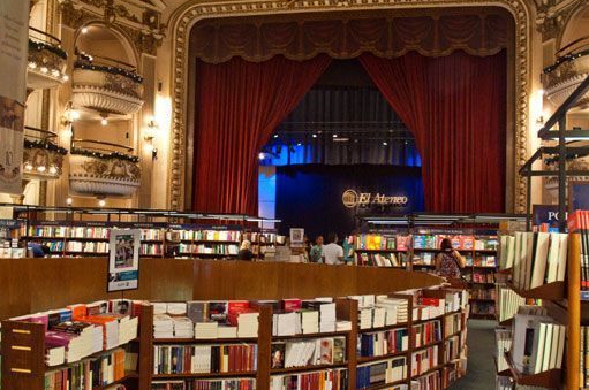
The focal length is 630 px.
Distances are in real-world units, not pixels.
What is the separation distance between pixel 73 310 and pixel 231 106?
14264mm

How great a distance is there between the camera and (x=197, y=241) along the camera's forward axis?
14490mm

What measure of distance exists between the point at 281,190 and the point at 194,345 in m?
17.5

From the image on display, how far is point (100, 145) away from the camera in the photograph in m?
18.5

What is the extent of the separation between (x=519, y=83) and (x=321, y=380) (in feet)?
43.1

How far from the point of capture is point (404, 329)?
5865mm

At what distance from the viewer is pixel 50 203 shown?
1454 centimetres

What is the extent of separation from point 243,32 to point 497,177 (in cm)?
785

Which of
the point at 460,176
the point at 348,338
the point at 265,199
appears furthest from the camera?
the point at 265,199

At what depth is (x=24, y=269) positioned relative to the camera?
8625mm

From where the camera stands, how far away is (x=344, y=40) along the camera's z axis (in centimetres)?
1718

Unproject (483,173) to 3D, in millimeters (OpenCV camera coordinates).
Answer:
(4881, -557, 16830)

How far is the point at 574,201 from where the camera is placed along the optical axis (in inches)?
128

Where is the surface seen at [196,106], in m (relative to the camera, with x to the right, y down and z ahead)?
(-2.84, -2.56, 18.20)

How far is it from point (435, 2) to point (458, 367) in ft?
39.7

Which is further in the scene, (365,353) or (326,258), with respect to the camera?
(326,258)

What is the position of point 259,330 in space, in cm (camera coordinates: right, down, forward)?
(-27, 104, 481)

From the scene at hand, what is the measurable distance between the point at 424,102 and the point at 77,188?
9.37m

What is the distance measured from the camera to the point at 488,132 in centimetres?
1694

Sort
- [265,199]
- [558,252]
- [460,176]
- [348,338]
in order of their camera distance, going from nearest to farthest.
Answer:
[558,252]
[348,338]
[460,176]
[265,199]

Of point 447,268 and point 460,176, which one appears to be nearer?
point 447,268

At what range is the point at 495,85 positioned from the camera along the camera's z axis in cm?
1707

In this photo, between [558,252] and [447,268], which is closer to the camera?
[558,252]
